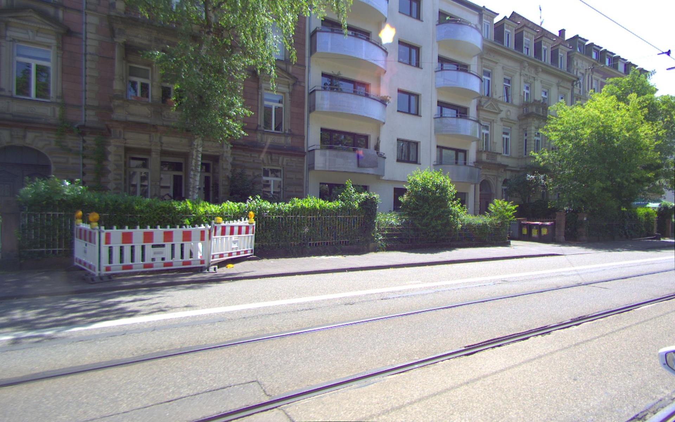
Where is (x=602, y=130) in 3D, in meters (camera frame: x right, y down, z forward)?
(15.88, -4.82, 20.93)

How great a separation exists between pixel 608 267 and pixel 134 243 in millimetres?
12458

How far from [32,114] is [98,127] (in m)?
2.06

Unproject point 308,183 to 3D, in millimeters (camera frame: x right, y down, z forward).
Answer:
(-1667, -1534, 18169)

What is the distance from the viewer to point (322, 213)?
40.0ft

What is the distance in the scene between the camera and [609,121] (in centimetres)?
2022

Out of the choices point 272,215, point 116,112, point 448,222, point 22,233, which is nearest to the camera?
point 22,233

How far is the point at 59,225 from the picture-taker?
8444 mm

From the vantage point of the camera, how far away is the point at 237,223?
9756 millimetres

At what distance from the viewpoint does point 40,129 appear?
12.8m

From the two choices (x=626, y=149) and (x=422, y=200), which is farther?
(x=626, y=149)

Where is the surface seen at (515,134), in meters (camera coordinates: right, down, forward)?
(13.81, -5.96, 27.31)

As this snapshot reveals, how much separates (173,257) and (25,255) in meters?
3.38

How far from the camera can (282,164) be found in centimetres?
1753

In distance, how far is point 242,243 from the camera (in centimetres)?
1003

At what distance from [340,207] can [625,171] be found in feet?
60.2

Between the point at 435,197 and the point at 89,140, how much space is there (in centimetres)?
1384

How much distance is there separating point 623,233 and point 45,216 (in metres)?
30.7

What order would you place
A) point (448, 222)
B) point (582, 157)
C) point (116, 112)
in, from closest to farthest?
point (116, 112) → point (448, 222) → point (582, 157)

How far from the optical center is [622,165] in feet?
67.8

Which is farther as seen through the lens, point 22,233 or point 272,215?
point 272,215

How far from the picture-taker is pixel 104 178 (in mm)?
13568

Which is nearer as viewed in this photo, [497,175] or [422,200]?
[422,200]
